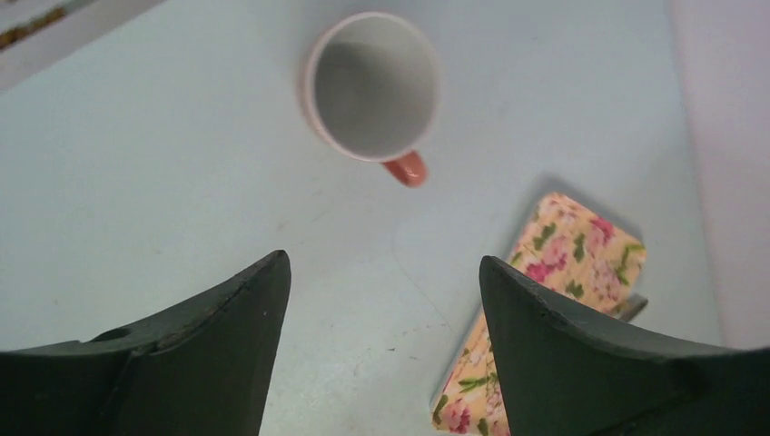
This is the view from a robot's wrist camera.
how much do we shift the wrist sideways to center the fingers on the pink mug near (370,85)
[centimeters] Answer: left 1.0
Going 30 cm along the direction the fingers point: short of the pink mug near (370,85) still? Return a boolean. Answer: false
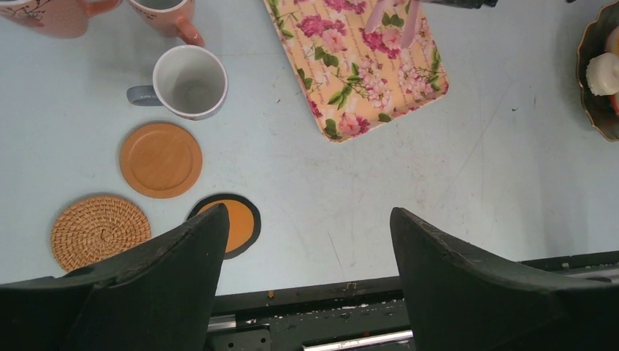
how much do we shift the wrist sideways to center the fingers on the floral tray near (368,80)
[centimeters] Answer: right 8.3
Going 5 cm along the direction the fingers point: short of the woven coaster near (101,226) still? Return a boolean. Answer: true
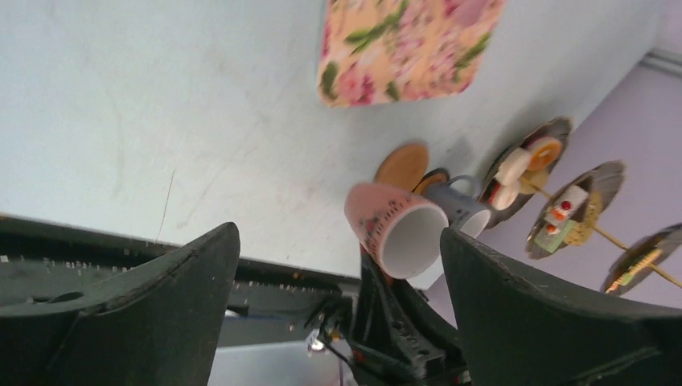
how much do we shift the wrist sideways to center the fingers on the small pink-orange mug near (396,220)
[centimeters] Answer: right 4.4
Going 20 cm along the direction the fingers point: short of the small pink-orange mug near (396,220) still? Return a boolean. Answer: false
